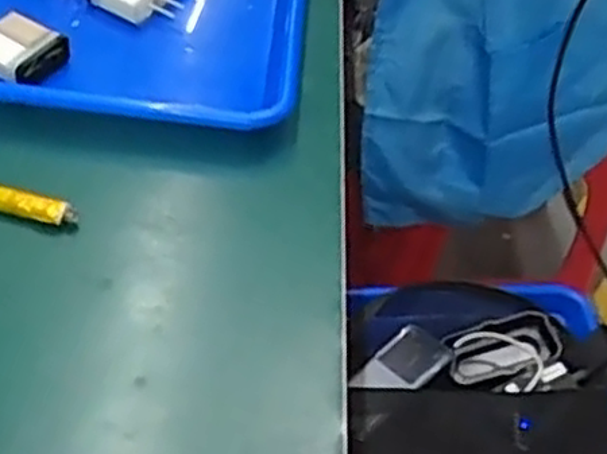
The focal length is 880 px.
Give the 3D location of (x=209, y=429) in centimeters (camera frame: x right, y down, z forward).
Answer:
(-4.8, 10.2, 44.9)

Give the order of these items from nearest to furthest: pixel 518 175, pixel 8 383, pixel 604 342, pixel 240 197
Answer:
pixel 8 383, pixel 240 197, pixel 604 342, pixel 518 175

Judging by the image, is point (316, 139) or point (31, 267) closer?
point (31, 267)

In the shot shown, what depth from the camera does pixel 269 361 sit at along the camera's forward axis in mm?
476

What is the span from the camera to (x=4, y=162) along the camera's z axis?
0.541 meters

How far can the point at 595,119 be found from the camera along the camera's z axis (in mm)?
1005

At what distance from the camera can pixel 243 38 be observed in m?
0.657

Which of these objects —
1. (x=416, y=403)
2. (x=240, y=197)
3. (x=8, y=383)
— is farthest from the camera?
(x=416, y=403)

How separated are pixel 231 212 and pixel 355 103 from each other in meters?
0.466

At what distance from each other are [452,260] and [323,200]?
3.103 ft

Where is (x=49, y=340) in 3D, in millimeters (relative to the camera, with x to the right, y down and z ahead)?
(-137, 61, 473)

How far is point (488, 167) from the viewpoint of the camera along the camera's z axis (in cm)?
99.7

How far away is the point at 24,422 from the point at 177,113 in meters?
0.224

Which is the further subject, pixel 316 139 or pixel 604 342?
pixel 604 342

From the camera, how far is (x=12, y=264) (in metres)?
0.499

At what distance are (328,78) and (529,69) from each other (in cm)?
36.0

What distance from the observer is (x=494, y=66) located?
0.928 meters

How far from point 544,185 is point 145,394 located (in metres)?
0.705

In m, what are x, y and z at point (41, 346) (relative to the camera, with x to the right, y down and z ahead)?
(-0.141, 0.064, 0.470)

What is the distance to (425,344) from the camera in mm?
825

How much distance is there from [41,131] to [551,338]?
1.744 feet

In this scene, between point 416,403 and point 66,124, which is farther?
point 416,403

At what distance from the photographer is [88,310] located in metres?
0.488
